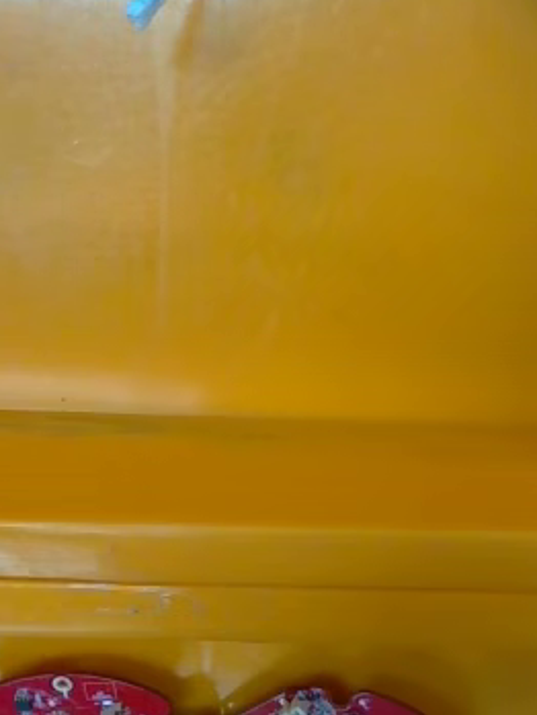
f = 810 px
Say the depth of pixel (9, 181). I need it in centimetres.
22.5 cm.
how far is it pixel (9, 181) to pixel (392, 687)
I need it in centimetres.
19.5 cm.
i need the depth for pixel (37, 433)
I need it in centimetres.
22.8 cm.
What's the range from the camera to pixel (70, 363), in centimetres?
23.6 cm.
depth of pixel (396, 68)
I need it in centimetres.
21.8 cm.
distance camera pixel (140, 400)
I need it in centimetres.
23.8 cm.
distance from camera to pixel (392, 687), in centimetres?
25.8 cm.
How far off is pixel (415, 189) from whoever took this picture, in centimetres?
22.5 cm.
